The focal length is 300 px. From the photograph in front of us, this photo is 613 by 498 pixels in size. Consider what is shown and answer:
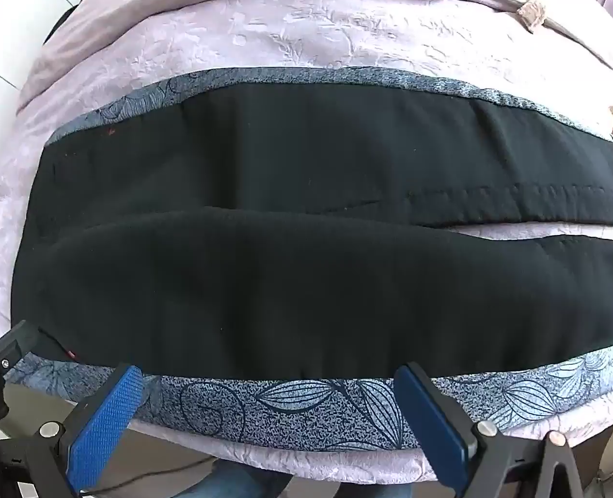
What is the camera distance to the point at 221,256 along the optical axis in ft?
0.57

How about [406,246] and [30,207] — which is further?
[30,207]

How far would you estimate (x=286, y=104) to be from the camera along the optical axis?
21.2 cm

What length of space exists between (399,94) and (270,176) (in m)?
0.13

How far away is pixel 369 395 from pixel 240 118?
0.688 ft

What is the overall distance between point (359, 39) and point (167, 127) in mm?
217

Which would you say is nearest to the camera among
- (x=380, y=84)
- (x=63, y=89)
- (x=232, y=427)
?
(x=232, y=427)

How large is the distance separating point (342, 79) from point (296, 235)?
0.15 metres

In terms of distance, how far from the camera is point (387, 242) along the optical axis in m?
0.17

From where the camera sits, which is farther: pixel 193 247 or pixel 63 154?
pixel 63 154

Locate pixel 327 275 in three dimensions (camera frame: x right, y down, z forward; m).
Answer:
(0.012, 0.014, 0.165)

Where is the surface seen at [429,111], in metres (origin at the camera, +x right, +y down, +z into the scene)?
(0.099, -0.109, 0.205)

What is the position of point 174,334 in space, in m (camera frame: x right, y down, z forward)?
(-0.084, 0.054, 0.172)

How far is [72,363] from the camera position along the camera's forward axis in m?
0.17

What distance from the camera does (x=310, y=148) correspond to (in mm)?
199

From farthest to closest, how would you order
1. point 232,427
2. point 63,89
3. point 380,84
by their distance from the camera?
point 63,89 → point 380,84 → point 232,427

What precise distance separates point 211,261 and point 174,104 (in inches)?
6.49

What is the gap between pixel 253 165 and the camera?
0.20 m

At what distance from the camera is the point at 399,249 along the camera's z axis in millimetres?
164

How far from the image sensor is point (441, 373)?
0.485 feet

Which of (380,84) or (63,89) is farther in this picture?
(63,89)

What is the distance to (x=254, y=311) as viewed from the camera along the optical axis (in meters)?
0.17

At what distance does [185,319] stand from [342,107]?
0.611ft
